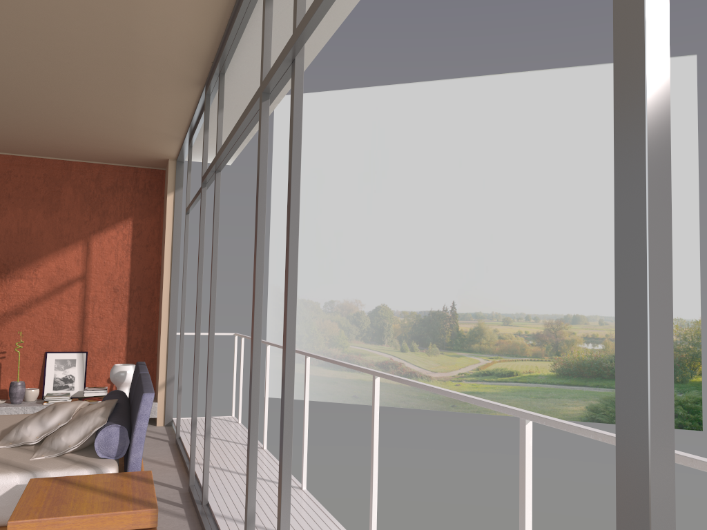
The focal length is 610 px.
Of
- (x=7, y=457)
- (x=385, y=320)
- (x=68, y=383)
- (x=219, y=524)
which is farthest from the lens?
(x=385, y=320)

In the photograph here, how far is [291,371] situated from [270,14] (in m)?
1.61

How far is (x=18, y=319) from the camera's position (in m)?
7.19

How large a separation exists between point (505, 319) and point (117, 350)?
56.1 ft

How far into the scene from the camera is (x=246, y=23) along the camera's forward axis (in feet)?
11.8

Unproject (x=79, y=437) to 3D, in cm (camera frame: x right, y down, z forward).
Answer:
(-154, 97, 344)

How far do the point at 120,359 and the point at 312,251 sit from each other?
57.8ft

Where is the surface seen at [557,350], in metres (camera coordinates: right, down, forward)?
(7.24, 3.05, 21.72)

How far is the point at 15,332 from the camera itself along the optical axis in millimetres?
7176

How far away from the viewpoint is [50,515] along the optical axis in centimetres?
246

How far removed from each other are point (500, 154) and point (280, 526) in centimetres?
2204

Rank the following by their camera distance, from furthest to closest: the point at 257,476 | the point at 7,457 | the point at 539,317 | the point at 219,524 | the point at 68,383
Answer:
the point at 539,317
the point at 68,383
the point at 257,476
the point at 219,524
the point at 7,457

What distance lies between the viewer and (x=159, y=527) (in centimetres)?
391

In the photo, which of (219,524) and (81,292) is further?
(81,292)

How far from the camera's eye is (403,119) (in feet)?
79.4

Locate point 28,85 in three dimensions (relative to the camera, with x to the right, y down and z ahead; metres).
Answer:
(-2.63, -1.45, 4.96)

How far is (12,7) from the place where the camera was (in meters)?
3.64

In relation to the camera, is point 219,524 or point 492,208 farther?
point 492,208

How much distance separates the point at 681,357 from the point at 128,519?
2158 cm

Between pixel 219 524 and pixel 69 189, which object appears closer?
pixel 219 524

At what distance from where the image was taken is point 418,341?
23360 millimetres

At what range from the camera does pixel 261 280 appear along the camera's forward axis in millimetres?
2678

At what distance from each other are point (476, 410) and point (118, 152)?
18.2 metres
